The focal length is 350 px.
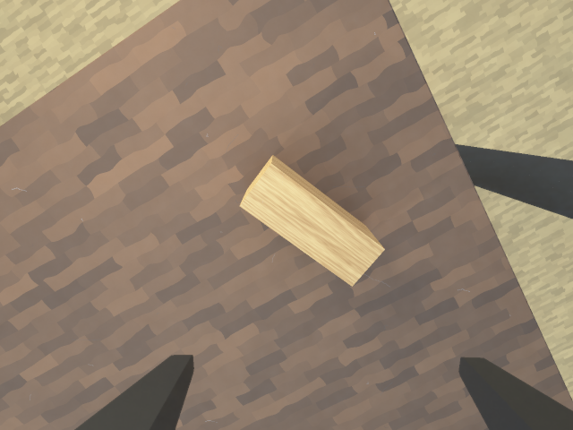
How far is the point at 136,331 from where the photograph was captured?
0.41 meters

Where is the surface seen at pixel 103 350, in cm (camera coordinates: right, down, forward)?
(-22.1, 16.3, 41.9)

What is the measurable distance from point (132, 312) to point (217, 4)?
13.41 inches

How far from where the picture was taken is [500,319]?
0.42 meters

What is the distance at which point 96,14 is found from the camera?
94.9cm

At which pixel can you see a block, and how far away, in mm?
[312, 221], 305 mm

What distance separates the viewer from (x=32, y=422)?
0.45 m

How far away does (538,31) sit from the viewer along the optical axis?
0.98 meters

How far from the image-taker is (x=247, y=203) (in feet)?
0.98

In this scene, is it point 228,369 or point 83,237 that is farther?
point 228,369

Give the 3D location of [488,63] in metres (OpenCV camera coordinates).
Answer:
(0.581, -0.437, 1.002)

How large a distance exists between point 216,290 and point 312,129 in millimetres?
210

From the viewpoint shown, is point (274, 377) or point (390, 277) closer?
point (390, 277)

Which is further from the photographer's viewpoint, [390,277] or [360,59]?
[390,277]

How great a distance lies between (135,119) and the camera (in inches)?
13.76

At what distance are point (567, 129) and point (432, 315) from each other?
1007mm

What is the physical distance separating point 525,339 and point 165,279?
0.44m

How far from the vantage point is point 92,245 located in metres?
0.38
